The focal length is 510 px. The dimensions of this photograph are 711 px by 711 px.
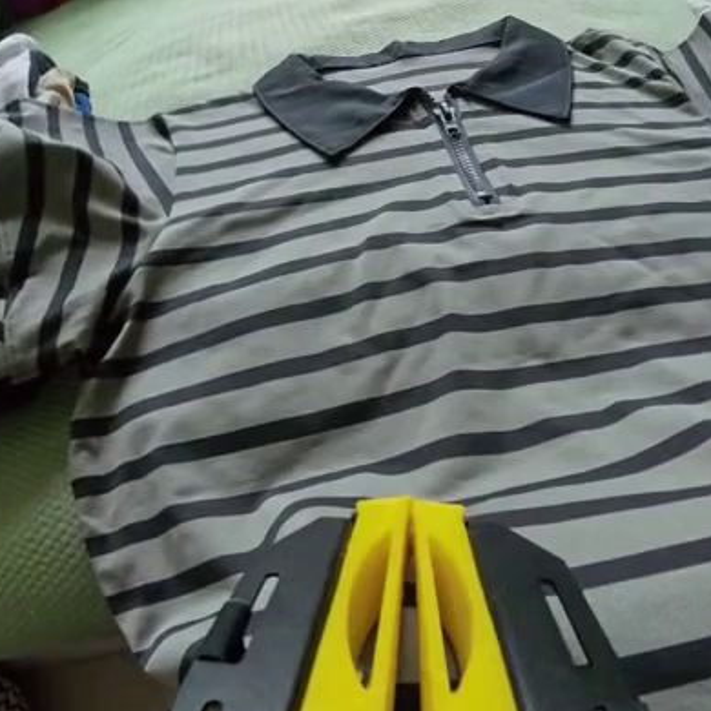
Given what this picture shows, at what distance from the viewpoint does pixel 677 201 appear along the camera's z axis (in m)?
0.286

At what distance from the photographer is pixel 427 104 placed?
14.86 inches

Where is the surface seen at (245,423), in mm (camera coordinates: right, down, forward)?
(-54, 32, 252)

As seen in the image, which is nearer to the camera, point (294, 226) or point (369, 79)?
point (294, 226)

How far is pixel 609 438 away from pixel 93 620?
290mm

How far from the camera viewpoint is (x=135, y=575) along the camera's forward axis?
8.73 inches

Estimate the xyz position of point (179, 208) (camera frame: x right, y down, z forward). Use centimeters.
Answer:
(-11.6, -10.2, 34.2)

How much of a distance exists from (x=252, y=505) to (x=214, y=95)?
0.380 m

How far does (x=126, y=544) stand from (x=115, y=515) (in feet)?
0.055

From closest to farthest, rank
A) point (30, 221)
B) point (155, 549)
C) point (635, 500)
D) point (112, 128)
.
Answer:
point (635, 500) < point (155, 549) < point (30, 221) < point (112, 128)

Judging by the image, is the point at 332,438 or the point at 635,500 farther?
the point at 332,438

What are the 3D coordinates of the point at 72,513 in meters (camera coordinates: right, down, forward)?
(-0.155, 0.073, 0.247)

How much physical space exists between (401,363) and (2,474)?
9.39 inches

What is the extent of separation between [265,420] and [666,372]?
200 millimetres

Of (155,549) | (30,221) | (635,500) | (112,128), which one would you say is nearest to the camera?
(635,500)

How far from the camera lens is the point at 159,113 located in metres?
0.421

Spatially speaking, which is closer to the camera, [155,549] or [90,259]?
[155,549]

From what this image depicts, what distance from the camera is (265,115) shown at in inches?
16.06

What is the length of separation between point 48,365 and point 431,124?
0.291 metres

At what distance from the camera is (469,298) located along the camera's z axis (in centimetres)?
26.2

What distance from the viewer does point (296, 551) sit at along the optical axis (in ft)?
0.326

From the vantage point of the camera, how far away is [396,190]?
326 mm

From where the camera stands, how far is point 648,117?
1.131 feet
